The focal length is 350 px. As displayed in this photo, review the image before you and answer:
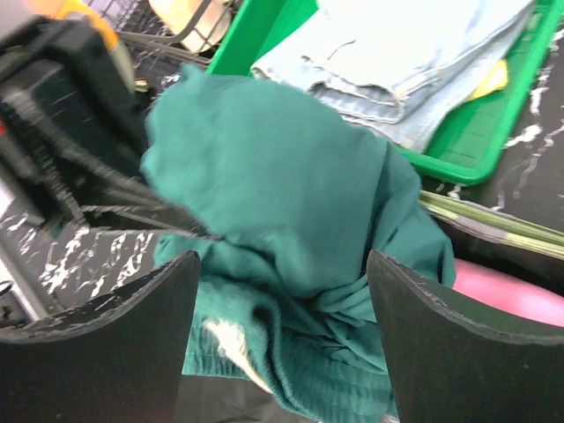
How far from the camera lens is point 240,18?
1.549 ft

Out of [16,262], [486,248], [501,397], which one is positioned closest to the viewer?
[501,397]

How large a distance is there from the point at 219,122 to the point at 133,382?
0.349 feet

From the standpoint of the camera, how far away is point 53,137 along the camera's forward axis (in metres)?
0.146

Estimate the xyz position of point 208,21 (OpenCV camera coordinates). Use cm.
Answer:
(-11.4, -28.7, 50.8)

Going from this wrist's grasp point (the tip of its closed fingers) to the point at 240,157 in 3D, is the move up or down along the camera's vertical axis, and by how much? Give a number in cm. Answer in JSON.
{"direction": "up", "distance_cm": 4.4}

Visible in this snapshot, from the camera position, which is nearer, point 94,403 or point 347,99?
point 94,403

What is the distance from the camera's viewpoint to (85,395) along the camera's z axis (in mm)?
66

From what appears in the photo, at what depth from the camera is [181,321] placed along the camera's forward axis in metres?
0.124

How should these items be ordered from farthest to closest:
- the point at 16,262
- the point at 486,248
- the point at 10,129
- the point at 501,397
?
the point at 16,262
the point at 486,248
the point at 10,129
the point at 501,397

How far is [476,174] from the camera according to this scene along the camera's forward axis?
294 millimetres

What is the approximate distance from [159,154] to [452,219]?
0.197m

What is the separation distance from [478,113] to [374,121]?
116 mm

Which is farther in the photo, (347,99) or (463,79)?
(347,99)

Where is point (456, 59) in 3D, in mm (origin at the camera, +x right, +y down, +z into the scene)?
(168, -153, 335)

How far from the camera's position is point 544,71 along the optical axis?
0.354 metres

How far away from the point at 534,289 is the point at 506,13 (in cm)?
26.9

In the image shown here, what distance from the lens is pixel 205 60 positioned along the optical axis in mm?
550

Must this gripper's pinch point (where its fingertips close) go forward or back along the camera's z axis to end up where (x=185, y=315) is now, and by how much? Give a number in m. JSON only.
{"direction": "back", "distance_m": 0.022}

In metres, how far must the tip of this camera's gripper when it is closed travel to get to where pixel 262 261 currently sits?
0.029

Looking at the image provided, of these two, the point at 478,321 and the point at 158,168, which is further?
the point at 158,168

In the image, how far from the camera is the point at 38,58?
0.147 metres

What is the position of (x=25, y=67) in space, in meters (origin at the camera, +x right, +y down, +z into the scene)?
(-0.107, -0.061, 0.140)

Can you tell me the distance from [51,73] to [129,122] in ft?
0.148

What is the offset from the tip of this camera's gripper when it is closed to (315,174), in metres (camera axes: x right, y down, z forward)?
(0.016, -0.039, 0.014)

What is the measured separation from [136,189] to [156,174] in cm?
2.7

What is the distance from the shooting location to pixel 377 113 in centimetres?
35.8
